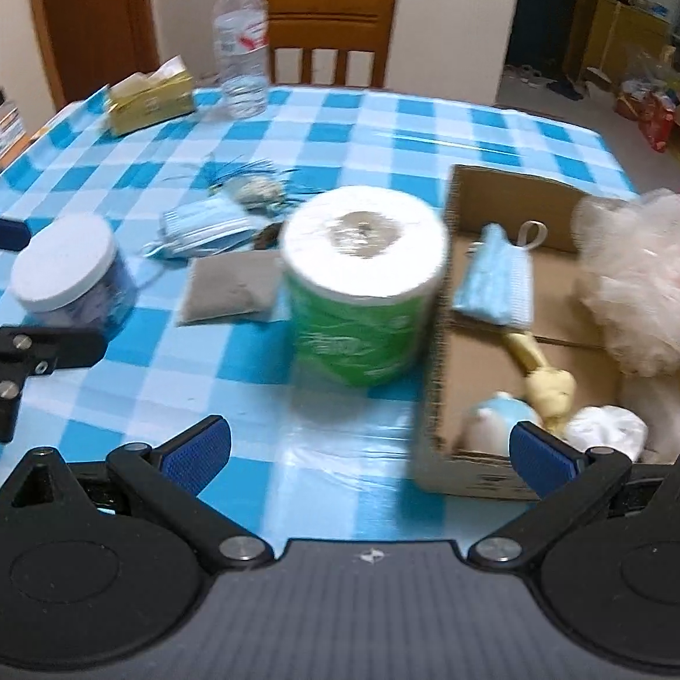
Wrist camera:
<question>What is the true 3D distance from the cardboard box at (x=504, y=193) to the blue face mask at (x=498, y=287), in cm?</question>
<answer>10.5</answer>
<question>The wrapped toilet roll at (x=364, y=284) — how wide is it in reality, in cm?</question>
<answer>8.9</answer>
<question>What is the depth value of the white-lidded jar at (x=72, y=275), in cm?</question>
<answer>26.3</answer>
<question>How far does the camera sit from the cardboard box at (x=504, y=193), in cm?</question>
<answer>36.2</answer>
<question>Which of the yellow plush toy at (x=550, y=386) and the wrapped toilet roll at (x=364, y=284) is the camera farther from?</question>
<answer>yellow plush toy</answer>
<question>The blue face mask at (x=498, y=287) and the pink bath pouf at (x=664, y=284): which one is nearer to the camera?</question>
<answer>pink bath pouf</answer>
